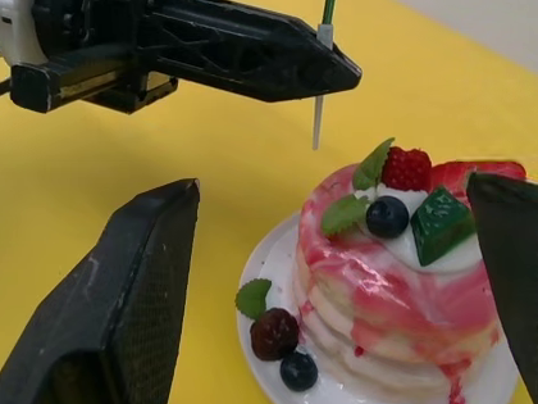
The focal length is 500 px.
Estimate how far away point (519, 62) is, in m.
0.438
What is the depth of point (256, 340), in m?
0.198
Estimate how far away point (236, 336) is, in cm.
21.6
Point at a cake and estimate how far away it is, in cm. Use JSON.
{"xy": [392, 298], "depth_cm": 16.4}
